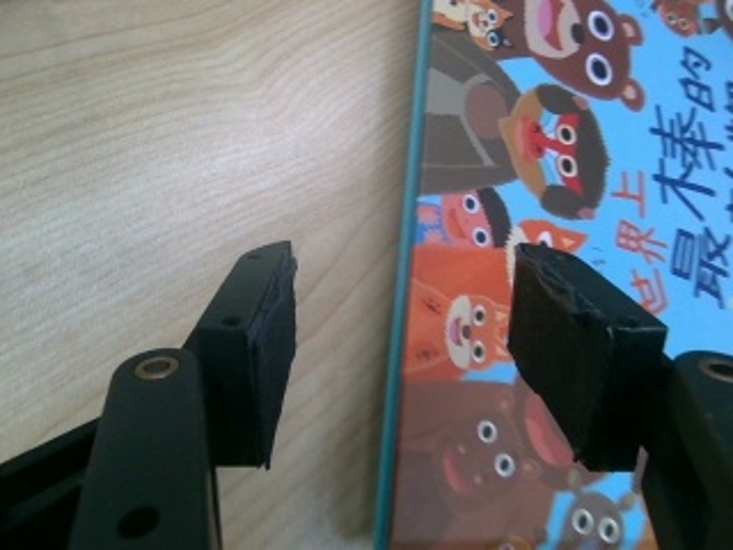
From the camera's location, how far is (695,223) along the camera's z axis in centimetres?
17.5

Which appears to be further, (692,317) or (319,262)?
(692,317)

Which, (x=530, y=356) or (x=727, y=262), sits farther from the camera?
(x=727, y=262)

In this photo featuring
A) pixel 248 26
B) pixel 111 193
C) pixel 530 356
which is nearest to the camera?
pixel 530 356

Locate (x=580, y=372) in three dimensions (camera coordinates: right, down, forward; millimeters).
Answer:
(34, 16, 80)

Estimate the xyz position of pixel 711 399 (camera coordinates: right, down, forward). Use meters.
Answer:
(0.043, 0.016, 0.063)

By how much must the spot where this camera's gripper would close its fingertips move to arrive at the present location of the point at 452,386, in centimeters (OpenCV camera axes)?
(1.5, 2.6, 1.6)

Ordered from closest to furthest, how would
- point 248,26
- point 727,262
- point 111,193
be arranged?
1. point 111,193
2. point 248,26
3. point 727,262

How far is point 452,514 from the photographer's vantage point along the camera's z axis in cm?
12.1

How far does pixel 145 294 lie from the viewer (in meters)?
0.12

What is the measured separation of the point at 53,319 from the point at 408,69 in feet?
0.42

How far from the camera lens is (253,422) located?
0.08m

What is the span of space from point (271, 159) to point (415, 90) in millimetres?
48

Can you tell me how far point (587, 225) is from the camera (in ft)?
0.51

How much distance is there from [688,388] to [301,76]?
5.10 inches

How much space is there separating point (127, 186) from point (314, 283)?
55 millimetres

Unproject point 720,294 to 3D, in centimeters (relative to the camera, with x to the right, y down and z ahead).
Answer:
(12.2, 0.7, 17.3)

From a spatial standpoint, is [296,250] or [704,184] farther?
[704,184]

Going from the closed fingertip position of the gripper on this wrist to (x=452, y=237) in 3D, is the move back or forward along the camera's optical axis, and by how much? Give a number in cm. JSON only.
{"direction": "forward", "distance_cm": 2.4}

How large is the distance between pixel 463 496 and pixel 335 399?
41 millimetres

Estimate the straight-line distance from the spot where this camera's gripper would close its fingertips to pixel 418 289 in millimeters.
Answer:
18

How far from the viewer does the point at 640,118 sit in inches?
6.86

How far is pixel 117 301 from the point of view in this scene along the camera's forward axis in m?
0.12

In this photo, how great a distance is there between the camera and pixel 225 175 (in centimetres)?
13.7

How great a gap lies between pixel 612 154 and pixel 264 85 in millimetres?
114

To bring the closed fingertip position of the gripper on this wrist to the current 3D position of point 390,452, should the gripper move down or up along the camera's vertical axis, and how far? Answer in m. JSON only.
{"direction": "down", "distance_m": 0.041}

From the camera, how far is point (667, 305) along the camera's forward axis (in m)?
0.16
